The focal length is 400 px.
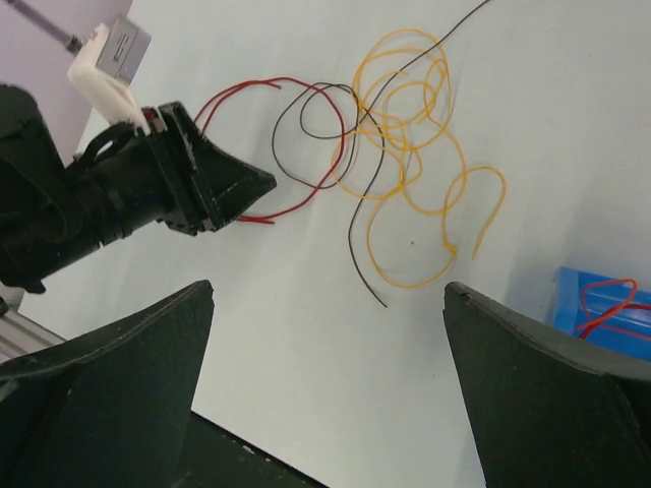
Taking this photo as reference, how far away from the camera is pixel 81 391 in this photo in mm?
72

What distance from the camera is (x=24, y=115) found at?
0.200 m

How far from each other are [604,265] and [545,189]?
0.080 metres

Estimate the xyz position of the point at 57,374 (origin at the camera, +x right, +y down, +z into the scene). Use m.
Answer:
(-0.047, 0.022, 0.068)

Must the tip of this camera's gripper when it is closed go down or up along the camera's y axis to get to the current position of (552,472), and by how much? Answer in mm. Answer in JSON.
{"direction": "down", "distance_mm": 28}

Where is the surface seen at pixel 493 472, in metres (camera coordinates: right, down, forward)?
(0.044, 0.060, 0.105)

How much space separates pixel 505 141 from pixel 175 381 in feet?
1.188

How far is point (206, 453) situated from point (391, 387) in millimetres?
223

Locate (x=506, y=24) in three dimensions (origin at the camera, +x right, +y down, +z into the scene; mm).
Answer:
(178, -225, 398)

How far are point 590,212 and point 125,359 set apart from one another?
367 millimetres

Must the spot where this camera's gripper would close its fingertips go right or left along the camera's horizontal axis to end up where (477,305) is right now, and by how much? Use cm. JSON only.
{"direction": "right", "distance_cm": 4.5}

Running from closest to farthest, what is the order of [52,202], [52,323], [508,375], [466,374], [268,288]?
1. [508,375]
2. [466,374]
3. [52,202]
4. [268,288]
5. [52,323]

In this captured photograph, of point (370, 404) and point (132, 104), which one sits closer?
point (132, 104)

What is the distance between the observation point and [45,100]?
626 millimetres

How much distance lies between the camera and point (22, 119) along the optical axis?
7.81 inches

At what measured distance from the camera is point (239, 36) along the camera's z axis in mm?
548

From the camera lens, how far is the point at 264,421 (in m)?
0.414

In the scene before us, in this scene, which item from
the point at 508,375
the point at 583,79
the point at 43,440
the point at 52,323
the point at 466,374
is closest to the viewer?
the point at 43,440

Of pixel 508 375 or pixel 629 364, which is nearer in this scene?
pixel 629 364

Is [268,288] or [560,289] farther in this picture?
[268,288]

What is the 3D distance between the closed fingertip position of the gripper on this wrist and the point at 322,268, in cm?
27.4

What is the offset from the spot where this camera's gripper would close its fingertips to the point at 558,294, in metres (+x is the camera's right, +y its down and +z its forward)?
(0.147, 0.014, 0.102)

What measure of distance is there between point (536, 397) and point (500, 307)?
36 mm

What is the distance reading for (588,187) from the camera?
13.33 inches

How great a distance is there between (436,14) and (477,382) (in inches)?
17.24

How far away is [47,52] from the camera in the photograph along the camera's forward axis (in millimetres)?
613

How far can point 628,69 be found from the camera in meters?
0.345
